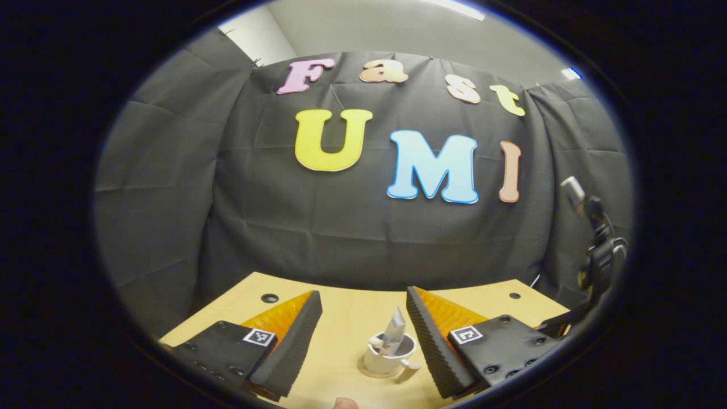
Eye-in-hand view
When the point at [500, 266] and the wooden desktop @ [341, 318] are compared by camera distance, the farther is the point at [500, 266].
Measured from the camera, the point at [350, 174] is seventy-four centimetres away.
The point at [384, 309] sits fifty-two centimetres from the camera.
The estimated depth of the point at [437, 119] from the camera is seventy-two centimetres.
The actual distance between the wooden desktop @ [341, 318] and the point at [500, 266] is close to eighty-seven centimetres.
Seen from the camera, the point at [418, 206] lies at a depth of seventy-four centimetres.
